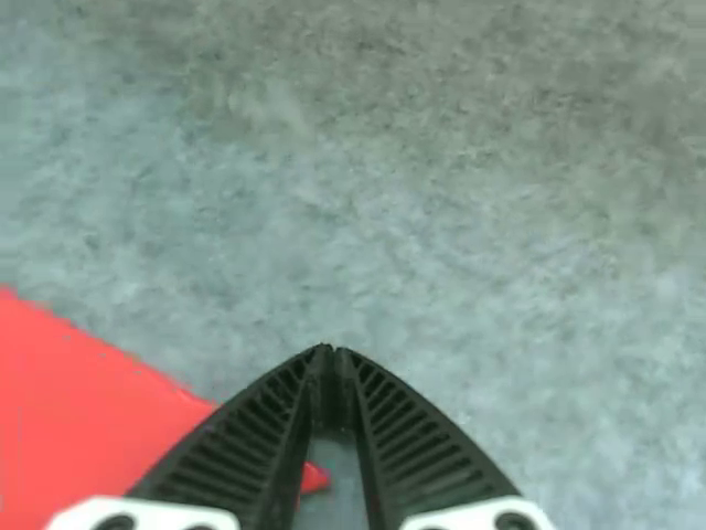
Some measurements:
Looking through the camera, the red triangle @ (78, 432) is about 0.108 m away.
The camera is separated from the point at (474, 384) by 0.122 m.
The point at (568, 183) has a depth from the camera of 0.145 m.
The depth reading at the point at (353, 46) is 0.156 m.
